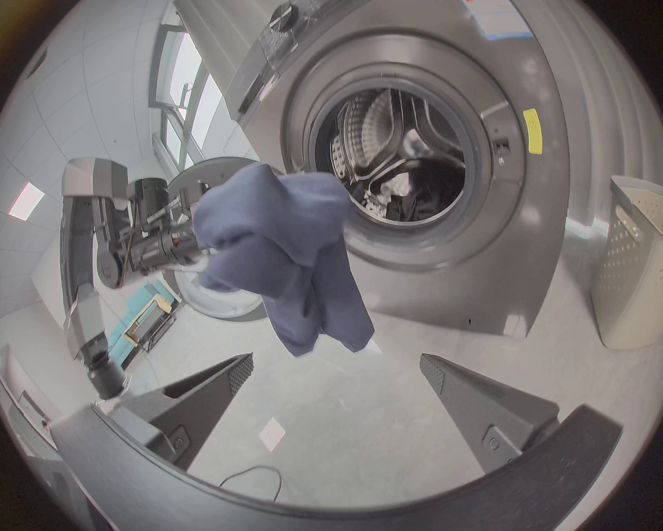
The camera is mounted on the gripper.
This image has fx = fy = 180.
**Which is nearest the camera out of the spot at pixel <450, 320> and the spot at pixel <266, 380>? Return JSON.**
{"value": "spot at pixel <450, 320>"}

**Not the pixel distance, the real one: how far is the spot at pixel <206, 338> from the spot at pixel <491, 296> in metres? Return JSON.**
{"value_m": 1.613}

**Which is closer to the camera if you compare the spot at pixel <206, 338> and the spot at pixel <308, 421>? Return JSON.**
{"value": "spot at pixel <308, 421>"}

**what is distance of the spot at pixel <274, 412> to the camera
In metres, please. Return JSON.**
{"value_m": 0.479}

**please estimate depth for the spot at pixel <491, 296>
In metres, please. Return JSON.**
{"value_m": 0.293}

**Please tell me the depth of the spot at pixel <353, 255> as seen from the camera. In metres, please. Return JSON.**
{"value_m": 0.481}

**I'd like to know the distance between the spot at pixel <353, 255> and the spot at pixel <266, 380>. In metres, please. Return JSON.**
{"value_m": 0.593}

